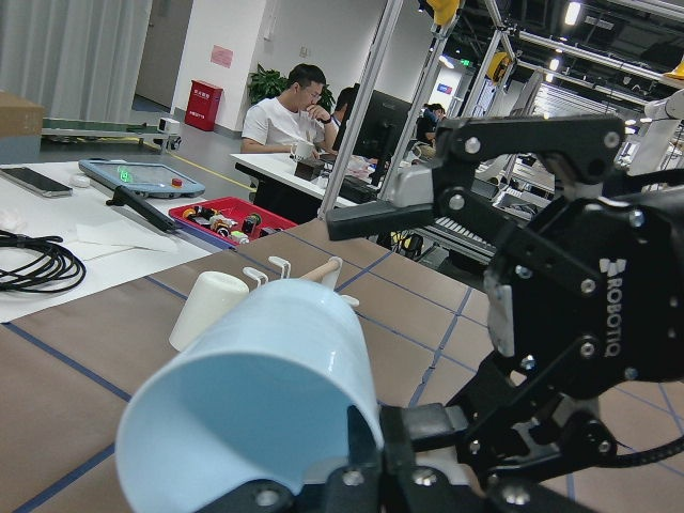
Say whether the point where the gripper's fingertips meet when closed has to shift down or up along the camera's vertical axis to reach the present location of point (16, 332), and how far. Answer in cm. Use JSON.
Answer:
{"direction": "down", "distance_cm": 3.2}

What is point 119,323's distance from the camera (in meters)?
0.680

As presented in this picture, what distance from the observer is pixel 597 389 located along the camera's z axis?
0.191 m

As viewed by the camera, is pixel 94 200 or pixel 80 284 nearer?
pixel 80 284

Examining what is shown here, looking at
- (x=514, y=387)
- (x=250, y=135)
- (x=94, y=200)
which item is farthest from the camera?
(x=250, y=135)

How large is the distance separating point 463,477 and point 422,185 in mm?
104

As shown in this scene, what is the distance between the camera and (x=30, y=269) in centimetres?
85.3

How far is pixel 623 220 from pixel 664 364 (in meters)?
0.055

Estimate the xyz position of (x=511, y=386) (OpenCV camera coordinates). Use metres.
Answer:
(0.064, 0.049, 0.190)

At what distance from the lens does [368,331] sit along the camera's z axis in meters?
0.905

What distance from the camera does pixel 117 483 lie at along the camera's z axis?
459 mm

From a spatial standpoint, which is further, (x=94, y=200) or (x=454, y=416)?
(x=94, y=200)

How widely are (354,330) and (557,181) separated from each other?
91 millimetres

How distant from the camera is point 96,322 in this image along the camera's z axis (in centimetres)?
66.6

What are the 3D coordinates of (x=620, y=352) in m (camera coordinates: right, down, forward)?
(0.102, 0.035, 0.183)

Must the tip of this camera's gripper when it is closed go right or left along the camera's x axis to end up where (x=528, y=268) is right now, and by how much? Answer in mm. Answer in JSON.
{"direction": "right", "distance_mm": 52}

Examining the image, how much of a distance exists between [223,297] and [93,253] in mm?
593

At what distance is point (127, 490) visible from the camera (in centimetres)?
12.5

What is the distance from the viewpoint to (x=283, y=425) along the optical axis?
6.95 inches

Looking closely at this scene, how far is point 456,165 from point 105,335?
60.9 centimetres

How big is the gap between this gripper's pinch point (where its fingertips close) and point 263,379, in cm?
4.9

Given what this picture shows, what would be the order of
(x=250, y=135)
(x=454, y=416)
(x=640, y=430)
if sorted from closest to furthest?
(x=454, y=416) < (x=640, y=430) < (x=250, y=135)

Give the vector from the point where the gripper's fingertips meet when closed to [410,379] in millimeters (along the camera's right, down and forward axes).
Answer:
(95, 139, 640)

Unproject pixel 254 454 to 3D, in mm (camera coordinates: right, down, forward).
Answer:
(-30, 66, 166)

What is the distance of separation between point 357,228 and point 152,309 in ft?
2.116

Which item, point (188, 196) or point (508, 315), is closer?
point (508, 315)

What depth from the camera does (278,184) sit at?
2196 mm
